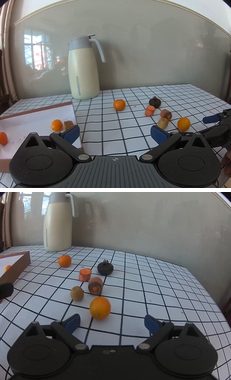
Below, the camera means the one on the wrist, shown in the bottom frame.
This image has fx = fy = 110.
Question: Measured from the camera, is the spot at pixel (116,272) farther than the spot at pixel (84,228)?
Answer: Nope

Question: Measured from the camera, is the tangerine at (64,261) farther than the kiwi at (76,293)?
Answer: Yep

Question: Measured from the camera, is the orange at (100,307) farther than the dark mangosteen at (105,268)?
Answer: Nope

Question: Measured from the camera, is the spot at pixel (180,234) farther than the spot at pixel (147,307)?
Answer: Yep

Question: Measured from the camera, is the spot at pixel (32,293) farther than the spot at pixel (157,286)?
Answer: Nope

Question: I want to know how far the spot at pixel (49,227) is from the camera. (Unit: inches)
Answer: 12.7

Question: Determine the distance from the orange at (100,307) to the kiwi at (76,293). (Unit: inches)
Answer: 2.2

